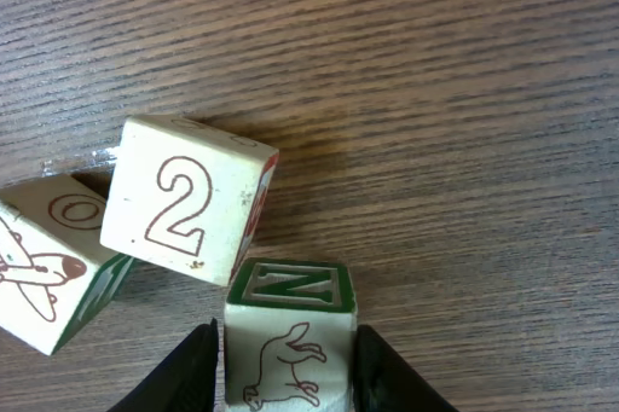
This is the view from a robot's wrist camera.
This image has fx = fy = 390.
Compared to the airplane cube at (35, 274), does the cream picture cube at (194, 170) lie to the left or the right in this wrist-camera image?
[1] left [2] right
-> [2]
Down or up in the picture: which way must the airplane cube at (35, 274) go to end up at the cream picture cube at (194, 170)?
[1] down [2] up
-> [2]
